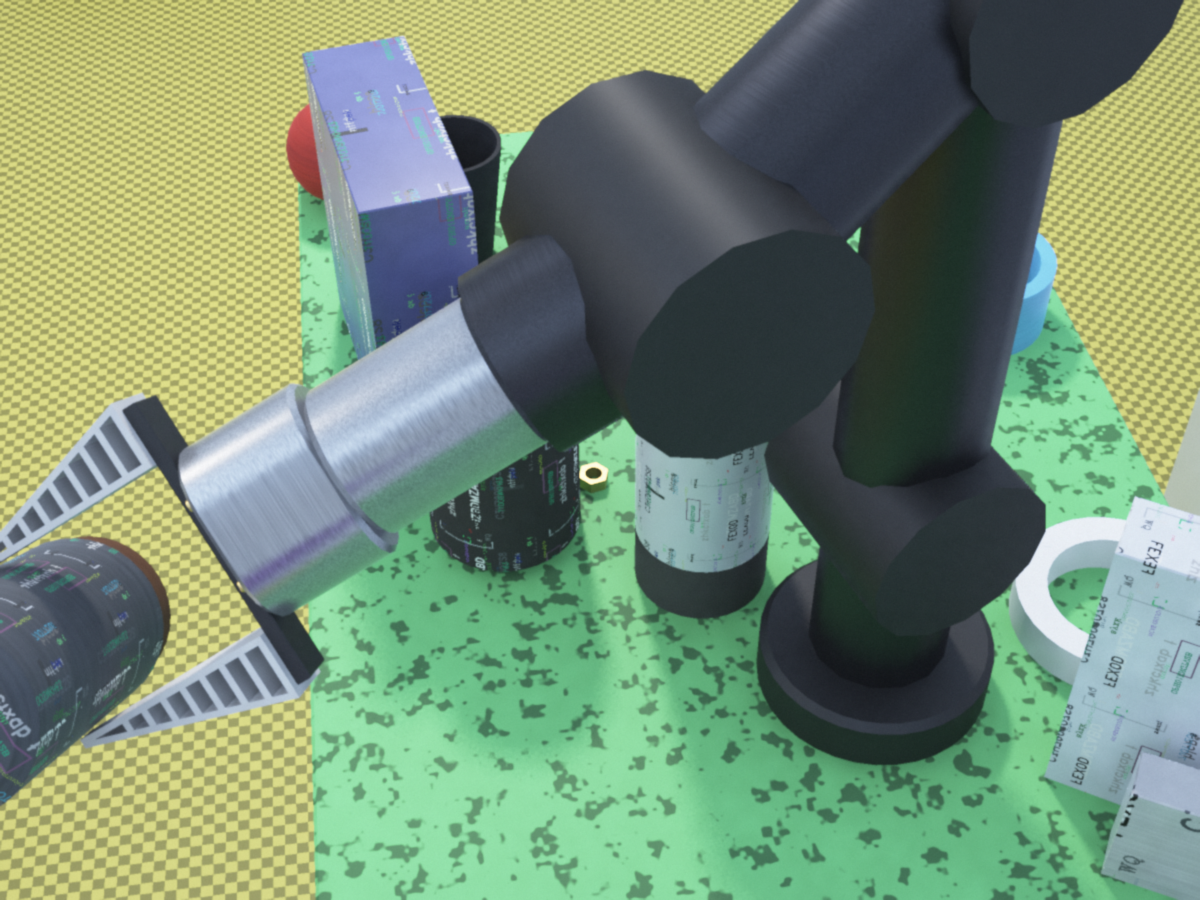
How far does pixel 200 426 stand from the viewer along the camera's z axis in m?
2.086

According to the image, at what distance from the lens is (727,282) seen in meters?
0.528

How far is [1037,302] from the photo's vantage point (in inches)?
42.37

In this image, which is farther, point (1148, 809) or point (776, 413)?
point (1148, 809)

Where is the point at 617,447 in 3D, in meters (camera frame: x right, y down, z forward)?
(0.011, -0.002, 1.040)

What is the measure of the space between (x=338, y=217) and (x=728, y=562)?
12.57 inches

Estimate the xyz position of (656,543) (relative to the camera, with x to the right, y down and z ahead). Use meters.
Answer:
(0.031, 0.051, 0.914)

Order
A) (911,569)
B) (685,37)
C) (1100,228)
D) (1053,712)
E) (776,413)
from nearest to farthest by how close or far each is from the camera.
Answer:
(776,413), (911,569), (1053,712), (1100,228), (685,37)

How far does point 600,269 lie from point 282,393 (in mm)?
129

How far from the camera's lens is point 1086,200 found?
7.891 feet

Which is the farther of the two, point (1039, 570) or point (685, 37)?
point (685, 37)

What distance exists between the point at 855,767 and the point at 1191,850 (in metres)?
0.170

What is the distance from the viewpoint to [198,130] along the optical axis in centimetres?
254.7

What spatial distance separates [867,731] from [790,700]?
0.043m

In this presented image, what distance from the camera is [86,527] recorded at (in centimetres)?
196.6

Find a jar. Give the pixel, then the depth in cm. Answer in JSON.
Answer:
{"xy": [71, 646], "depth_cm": 59.1}

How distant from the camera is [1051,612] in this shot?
913 mm

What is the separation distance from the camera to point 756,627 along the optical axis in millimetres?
938

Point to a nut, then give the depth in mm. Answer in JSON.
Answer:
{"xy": [593, 472], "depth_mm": 1020}
